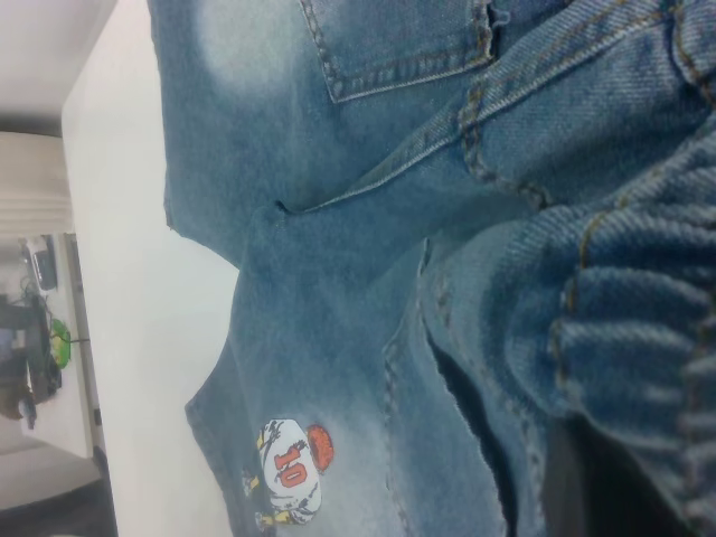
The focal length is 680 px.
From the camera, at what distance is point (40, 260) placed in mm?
1810

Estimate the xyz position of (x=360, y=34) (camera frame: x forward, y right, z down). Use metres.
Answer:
(0.326, 0.004, -0.115)

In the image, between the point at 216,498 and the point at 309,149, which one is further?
the point at 216,498

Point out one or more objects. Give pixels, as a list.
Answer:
- gathered waistband (638,326)

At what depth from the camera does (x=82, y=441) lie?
185.6cm

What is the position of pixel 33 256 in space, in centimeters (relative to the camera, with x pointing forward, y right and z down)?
(180.3, -83.8, -4.7)

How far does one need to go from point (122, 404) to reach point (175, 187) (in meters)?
0.382

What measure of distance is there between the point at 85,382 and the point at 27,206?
2.982 feet

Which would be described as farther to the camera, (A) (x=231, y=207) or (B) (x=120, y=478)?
(B) (x=120, y=478)

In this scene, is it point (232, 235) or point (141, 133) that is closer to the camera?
point (232, 235)

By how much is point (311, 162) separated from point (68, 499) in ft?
6.904

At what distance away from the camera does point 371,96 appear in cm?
32.6

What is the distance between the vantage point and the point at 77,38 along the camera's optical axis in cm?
79.7

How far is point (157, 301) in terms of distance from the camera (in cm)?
66.7

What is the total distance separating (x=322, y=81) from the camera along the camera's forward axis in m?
0.358

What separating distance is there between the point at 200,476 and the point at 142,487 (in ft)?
0.661

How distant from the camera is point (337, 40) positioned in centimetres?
34.2

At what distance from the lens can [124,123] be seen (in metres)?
0.694
